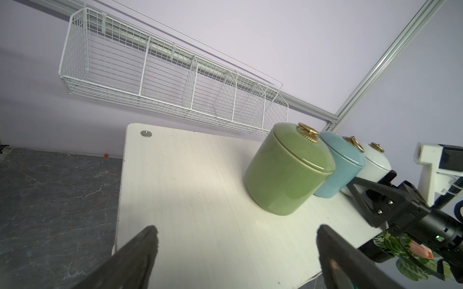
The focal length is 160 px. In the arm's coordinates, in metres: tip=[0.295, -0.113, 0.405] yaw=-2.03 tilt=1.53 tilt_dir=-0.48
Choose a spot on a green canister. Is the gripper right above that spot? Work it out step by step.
Green canister: pixel (288, 173)
Spot straight below the gripper: (205, 273)
Gap right in the picture ≈ 0.054 m
Gap up in the picture ≈ 0.068 m
Picture right, in the arm's axes = (cos(yaw), sin(yaw)) = (cos(-2.03), sin(-2.03)) = (-0.443, -0.896)
Picture up, in the arm's axes = (-sin(yaw), cos(yaw)) = (0.896, -0.443)
Move = gap right × picture right + gap up × picture up = 0.054 × (-0.443, -0.896) + 0.068 × (0.896, -0.443) = (0.037, -0.079) m
Target = tip + move = (0.295, -0.113) + (0.037, -0.079) = (0.332, -0.192) m
Length of the move = √(0.037² + (-0.079)²) = 0.087 m
Lined up (within 0.02 m)? 0.087 ≥ 0.02, so no
